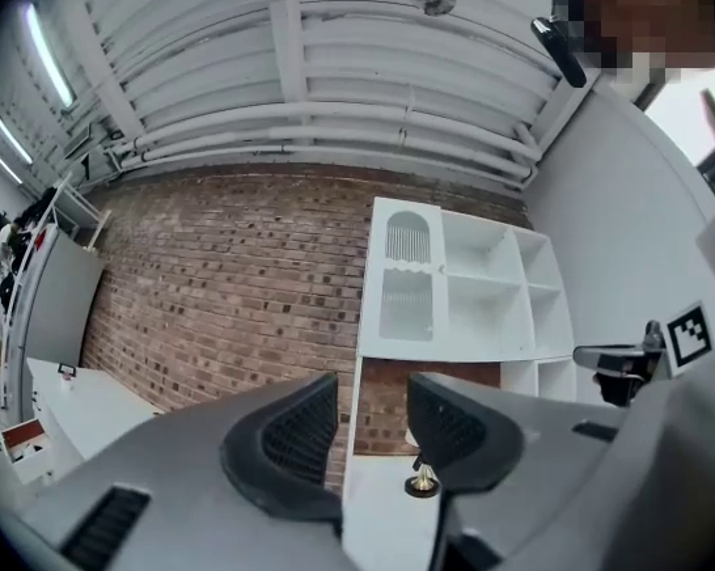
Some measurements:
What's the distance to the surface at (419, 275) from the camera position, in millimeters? I'd estimate 690 mm.
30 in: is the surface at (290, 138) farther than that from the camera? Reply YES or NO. YES.
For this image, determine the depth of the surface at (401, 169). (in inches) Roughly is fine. Close to 52 in.
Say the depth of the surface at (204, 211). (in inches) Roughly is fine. Its depth is about 45 in.
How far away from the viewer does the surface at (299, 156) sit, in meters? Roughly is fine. 1.30 m, roughly.
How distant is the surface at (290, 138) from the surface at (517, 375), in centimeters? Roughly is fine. Looks like 184 cm.
